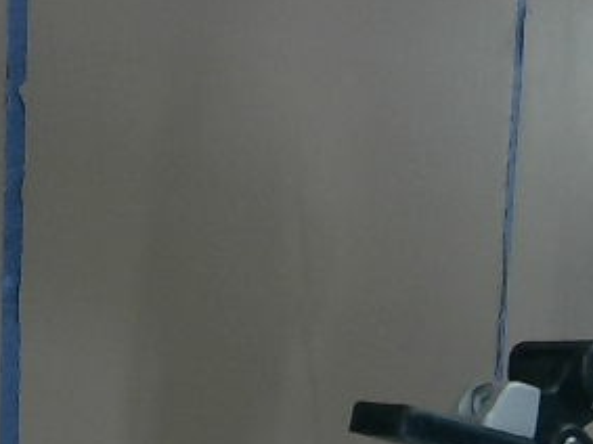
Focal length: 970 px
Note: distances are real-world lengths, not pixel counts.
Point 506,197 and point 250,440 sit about 27.1 cm from each other.
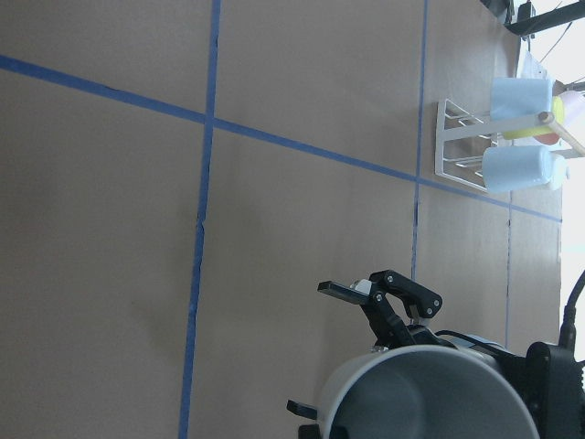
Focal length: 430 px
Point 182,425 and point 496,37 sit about 95.4 cm from each other.
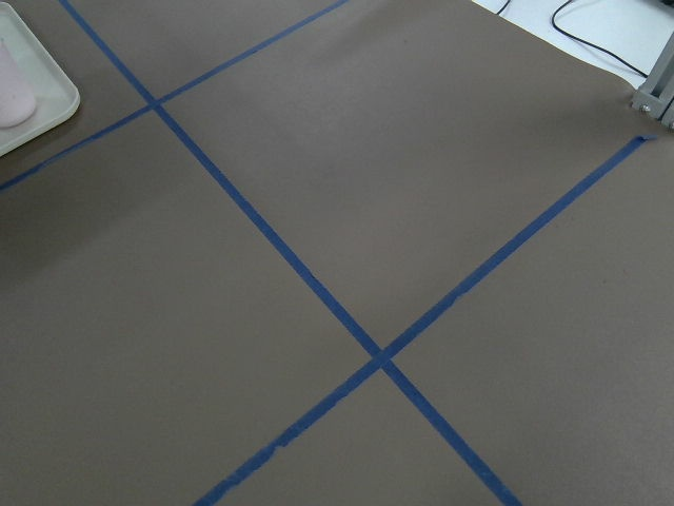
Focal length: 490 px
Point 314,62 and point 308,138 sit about 12.3 cm from each other.
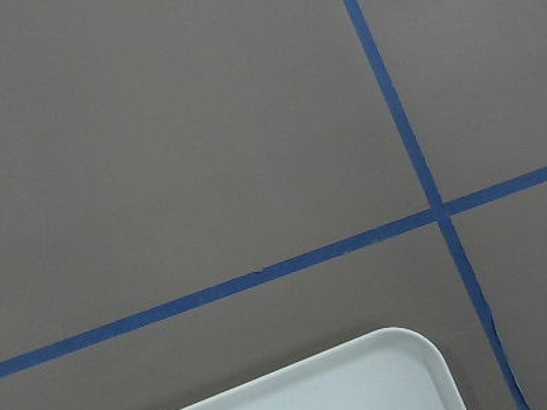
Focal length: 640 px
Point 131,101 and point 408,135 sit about 20.6 cm from each other.
